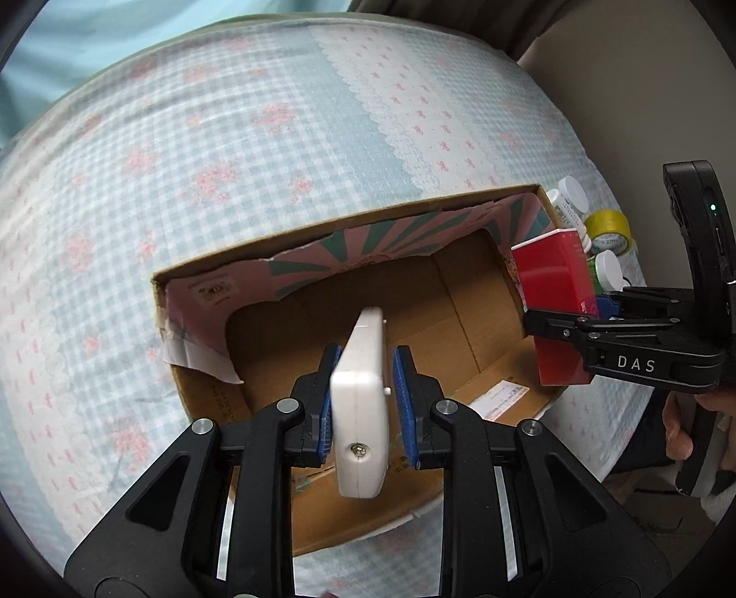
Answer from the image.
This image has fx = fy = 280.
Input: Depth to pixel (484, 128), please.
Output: 14.6 in.
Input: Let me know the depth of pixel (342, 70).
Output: 12.7 in.
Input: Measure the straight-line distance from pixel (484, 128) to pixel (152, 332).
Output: 19.6 in.
